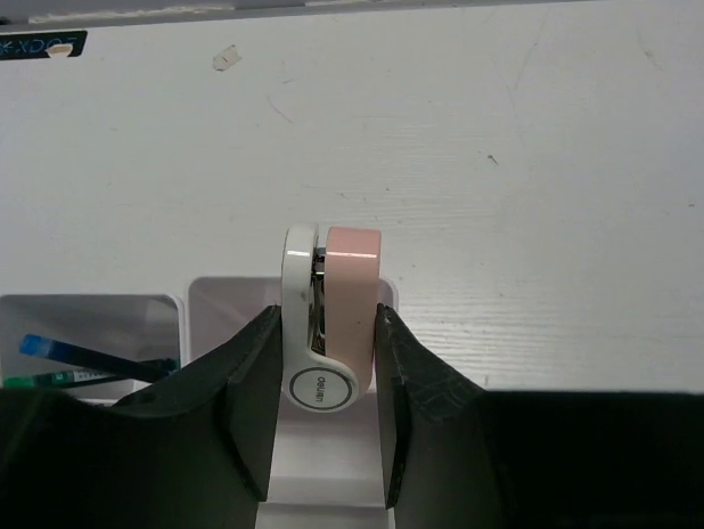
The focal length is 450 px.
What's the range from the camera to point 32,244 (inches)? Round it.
I'd say 15 in.
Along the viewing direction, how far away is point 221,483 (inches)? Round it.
About 3 in.
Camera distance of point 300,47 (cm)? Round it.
Somewhere near 42 cm.
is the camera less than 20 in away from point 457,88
Yes.
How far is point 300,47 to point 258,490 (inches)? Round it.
Just about 16 in.
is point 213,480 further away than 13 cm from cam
No.
